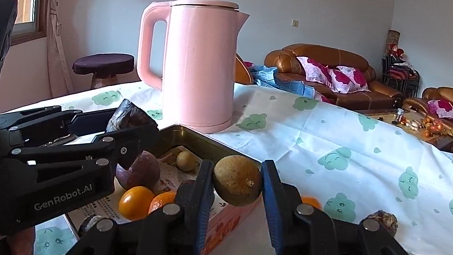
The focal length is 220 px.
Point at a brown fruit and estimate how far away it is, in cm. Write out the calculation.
Location: (237, 180)
Edges: (237, 155), (237, 206)
Apparent size = 206 − 155 = 51 px
Real size ≈ 2.6 cm
Distance = focal length × real size / apparent size = 220 × 2.6 / 51 = 11.2 cm
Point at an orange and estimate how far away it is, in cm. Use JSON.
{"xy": [135, 202], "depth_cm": 18.0}
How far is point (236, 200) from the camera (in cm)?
10.3
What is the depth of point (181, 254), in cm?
6.5
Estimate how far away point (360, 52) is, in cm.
340.5
